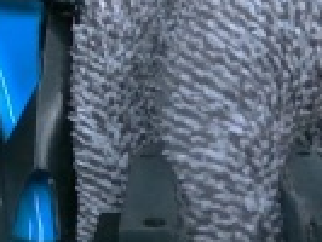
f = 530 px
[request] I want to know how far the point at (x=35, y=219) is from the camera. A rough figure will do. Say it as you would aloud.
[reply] four inches
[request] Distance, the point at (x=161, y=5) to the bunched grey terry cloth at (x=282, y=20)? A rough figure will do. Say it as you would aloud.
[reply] one inch
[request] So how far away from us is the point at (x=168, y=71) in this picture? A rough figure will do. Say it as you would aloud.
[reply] three inches
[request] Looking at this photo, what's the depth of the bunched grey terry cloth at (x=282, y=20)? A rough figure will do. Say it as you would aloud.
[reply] three inches
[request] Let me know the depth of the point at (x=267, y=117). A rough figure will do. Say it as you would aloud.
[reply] three inches
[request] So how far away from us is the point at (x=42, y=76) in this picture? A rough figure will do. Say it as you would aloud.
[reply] four inches
